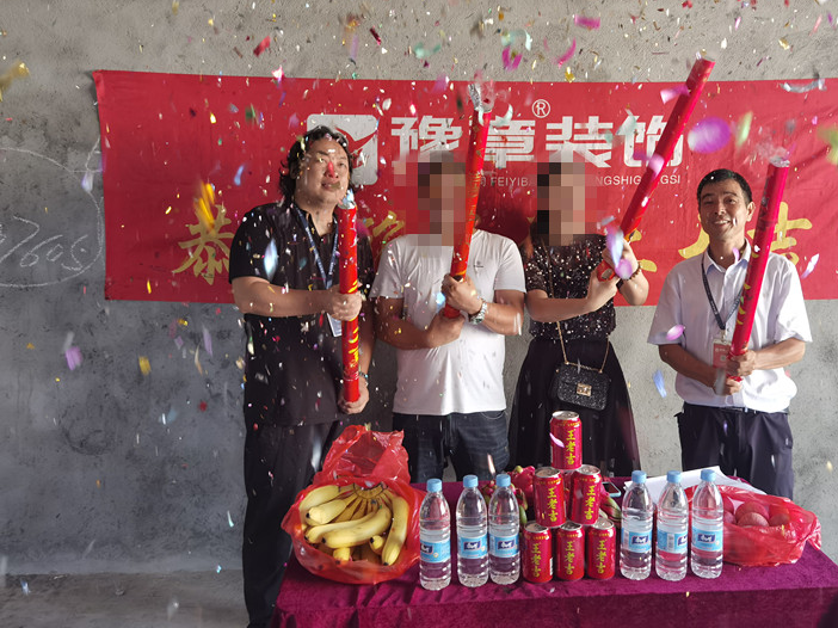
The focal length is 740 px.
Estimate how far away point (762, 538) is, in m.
1.68
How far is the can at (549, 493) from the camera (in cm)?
156.4
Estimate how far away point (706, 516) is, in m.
1.56
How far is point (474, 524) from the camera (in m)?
1.60
